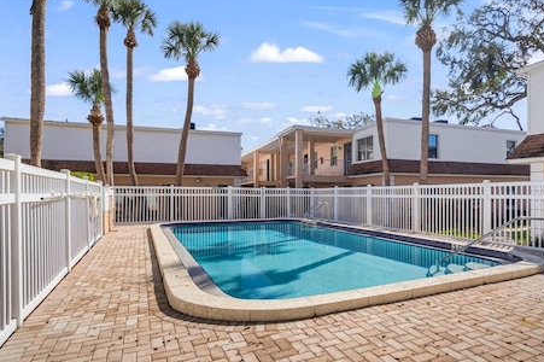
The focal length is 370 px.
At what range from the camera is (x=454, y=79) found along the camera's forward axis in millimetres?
26648

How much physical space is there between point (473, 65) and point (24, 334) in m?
28.7

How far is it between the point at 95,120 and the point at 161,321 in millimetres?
18201

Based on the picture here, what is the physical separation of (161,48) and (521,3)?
23.0 m

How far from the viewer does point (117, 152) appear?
82.8ft

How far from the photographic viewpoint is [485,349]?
10.0 feet

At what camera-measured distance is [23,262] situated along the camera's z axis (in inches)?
166

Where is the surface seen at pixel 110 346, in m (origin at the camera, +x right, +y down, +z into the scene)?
(-1.47, 1.53, 3.53)

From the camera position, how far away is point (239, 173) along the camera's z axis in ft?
84.2

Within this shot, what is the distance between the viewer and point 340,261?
9.38m

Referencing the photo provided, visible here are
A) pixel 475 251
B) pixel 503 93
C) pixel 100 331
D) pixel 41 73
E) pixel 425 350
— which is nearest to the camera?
pixel 425 350

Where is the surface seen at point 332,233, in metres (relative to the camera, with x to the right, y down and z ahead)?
(2.42, 2.09, 14.47)

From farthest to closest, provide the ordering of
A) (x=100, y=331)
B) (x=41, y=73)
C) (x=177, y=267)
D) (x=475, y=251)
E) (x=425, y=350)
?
(x=41, y=73) → (x=475, y=251) → (x=177, y=267) → (x=100, y=331) → (x=425, y=350)

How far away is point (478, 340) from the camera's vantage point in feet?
10.7

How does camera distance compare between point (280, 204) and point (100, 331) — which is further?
point (280, 204)

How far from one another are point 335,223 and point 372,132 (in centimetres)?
936

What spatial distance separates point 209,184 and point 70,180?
63.2 ft

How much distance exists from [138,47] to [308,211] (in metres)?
12.3

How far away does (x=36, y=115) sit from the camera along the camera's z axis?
10.5 m

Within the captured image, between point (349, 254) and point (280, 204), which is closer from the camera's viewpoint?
point (349, 254)

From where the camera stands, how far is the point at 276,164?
30630mm

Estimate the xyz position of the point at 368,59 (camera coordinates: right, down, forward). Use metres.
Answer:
(5.40, -6.71, 20.41)

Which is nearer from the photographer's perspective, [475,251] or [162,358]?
[162,358]
